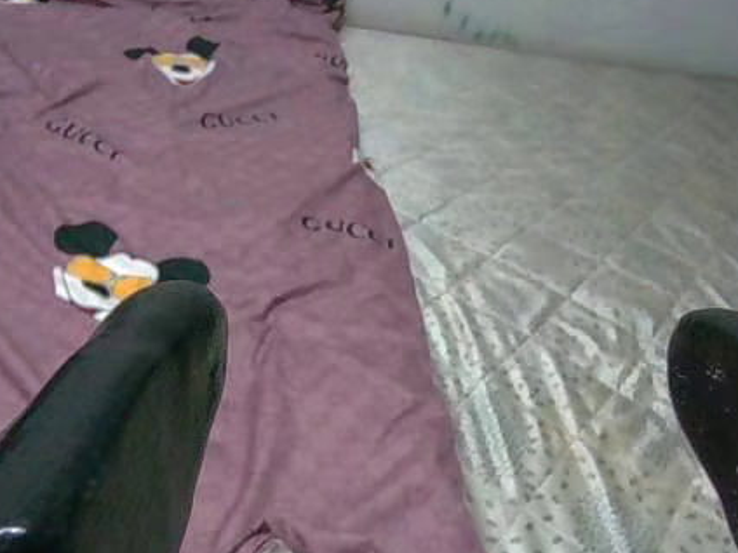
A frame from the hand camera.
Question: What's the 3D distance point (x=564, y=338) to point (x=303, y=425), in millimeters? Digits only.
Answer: 306

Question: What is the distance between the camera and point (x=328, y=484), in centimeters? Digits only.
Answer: 48.4

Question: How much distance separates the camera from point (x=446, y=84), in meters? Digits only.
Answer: 1.206

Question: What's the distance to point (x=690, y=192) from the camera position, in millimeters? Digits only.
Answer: 1042

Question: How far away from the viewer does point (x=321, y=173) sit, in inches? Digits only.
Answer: 32.3

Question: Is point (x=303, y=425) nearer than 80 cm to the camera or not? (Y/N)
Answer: Y

